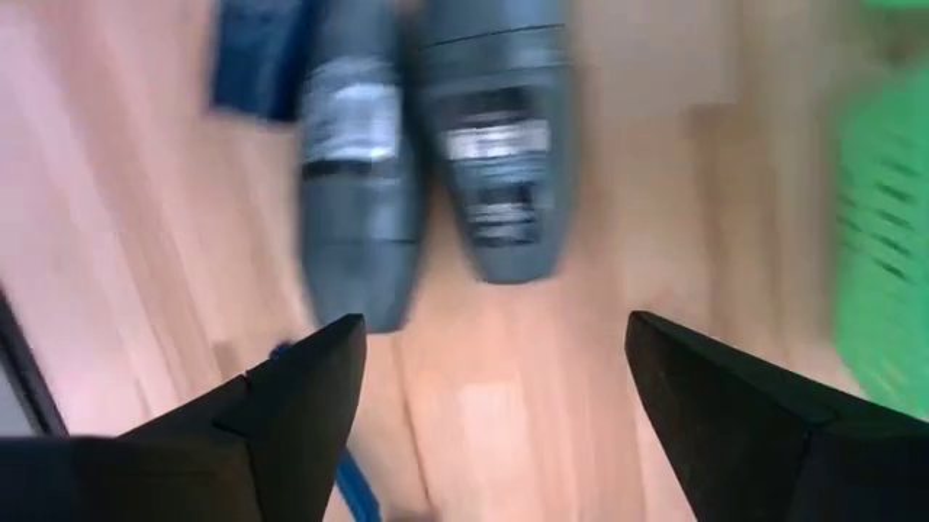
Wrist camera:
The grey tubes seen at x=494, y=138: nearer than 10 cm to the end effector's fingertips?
Yes.
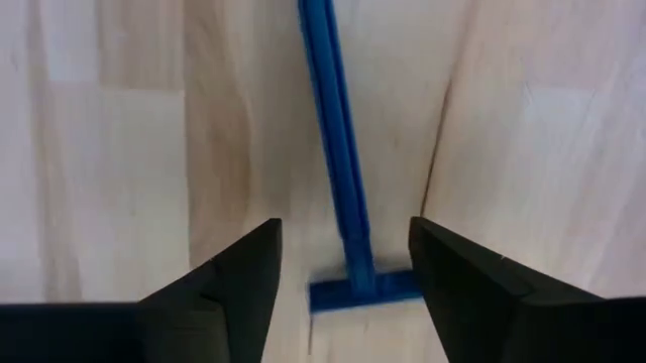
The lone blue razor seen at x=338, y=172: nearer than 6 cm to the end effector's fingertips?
Yes.
